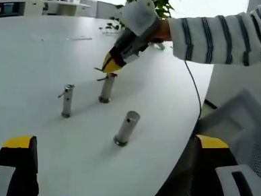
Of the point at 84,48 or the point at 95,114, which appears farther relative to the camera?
the point at 84,48

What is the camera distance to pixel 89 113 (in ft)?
0.867

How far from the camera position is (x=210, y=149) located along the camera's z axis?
0.092m

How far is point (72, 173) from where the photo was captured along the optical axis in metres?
0.164

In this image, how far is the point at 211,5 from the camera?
1.752 meters

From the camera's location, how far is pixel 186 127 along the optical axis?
1.077 feet

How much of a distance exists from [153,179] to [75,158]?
0.123 m

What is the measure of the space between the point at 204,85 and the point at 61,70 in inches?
24.18

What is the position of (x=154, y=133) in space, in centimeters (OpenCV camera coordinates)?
(4.9, 7.3, 28.1)

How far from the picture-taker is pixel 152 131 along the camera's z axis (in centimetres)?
28.6

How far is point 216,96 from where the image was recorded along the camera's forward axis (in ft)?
7.147

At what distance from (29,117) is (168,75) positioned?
0.501 metres

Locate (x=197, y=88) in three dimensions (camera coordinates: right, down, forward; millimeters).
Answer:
(287, -30, 555)

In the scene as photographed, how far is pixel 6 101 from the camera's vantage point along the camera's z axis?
0.194 meters

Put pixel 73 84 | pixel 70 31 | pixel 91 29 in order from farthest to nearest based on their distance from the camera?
pixel 91 29, pixel 70 31, pixel 73 84

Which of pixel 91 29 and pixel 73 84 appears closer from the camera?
pixel 73 84

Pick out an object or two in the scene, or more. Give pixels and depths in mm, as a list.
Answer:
- striped sleeve (224, 38): 244 mm
- pins (107, 88): 285 mm

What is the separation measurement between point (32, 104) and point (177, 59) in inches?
31.97
